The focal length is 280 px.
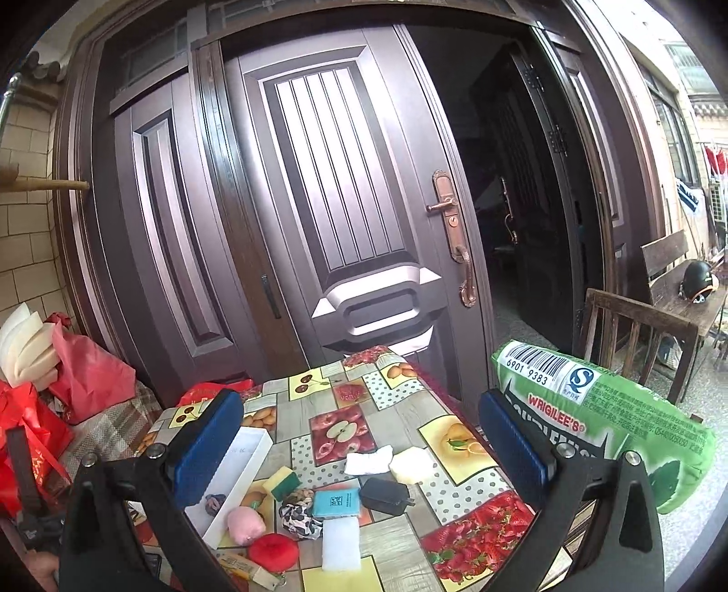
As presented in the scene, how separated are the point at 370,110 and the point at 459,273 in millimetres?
735

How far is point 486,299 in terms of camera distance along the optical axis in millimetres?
1114

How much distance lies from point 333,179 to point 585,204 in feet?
4.411

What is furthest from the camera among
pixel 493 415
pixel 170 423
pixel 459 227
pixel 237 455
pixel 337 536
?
pixel 459 227

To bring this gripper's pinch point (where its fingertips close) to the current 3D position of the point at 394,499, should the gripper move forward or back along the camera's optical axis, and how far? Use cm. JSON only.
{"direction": "forward", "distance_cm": 19.9}

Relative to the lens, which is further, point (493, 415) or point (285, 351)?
point (285, 351)

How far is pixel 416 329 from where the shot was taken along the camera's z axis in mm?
1110

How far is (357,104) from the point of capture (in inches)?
33.76

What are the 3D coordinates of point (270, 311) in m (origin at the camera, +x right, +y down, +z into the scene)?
(-0.293, 0.011, 0.879)

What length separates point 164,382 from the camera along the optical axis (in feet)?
2.988

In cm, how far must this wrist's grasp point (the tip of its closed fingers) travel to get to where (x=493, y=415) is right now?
6.2

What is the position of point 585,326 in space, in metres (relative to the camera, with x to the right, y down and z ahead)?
(0.592, 0.049, 0.562)

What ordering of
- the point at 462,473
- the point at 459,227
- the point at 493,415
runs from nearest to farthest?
the point at 493,415
the point at 462,473
the point at 459,227

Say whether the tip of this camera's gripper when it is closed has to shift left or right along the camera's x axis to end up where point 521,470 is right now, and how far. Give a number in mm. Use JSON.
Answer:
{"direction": "right", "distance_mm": 49}

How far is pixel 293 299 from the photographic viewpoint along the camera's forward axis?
3.310ft

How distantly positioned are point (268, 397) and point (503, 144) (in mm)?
2094

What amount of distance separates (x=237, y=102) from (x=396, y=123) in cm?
62.3

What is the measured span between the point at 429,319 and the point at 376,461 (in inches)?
30.11

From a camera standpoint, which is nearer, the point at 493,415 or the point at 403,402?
the point at 493,415

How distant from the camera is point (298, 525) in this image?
0.303m

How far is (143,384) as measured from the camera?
750mm

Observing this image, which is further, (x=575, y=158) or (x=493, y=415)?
(x=575, y=158)

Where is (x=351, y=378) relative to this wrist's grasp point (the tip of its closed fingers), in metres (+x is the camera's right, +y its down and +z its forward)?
(-0.029, 0.155, 0.619)

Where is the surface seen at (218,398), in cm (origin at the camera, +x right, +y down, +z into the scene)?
(-5.5, 3.5, 9.5)

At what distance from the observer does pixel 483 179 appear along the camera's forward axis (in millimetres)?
2072

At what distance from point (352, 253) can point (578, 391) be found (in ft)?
2.742

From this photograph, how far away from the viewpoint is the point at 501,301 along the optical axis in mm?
2608
